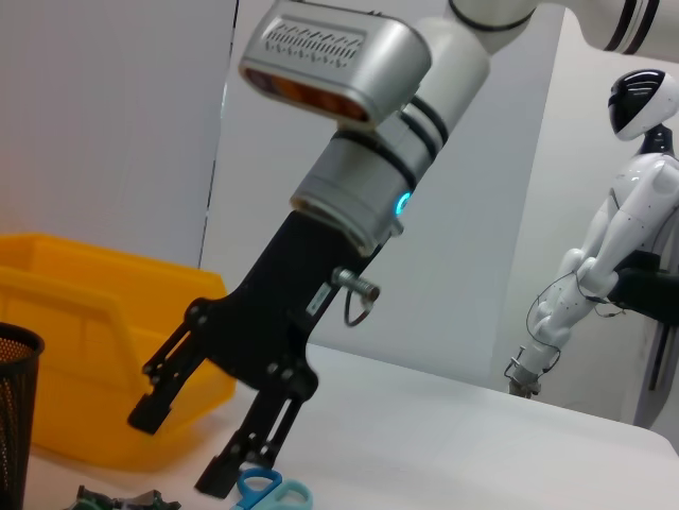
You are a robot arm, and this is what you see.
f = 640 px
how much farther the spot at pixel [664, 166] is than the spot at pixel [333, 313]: 92.8 centimetres
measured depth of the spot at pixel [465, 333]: 81.1 centimetres
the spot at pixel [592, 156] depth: 247.5 centimetres
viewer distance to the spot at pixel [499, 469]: 54.7 centimetres
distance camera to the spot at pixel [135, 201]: 72.0 centimetres
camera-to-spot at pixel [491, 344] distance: 80.7 centimetres
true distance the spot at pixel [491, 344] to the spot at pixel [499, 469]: 27.6 centimetres
